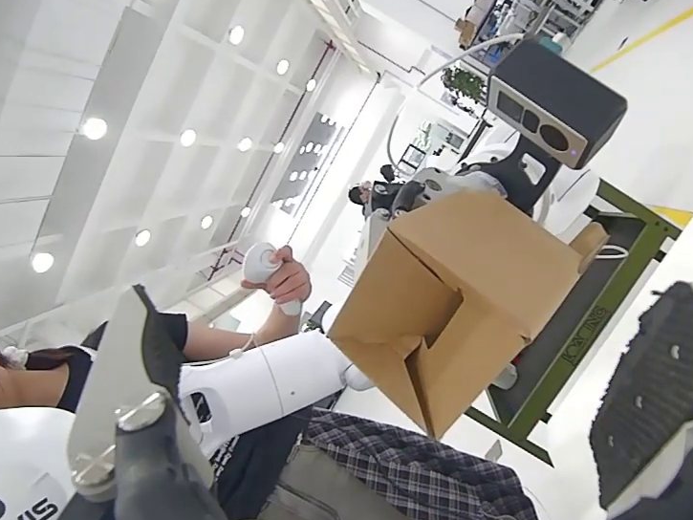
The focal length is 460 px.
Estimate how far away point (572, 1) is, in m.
4.744
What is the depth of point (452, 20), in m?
5.078
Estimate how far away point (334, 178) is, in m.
6.363
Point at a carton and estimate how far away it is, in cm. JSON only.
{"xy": [464, 280], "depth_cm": 19.1}
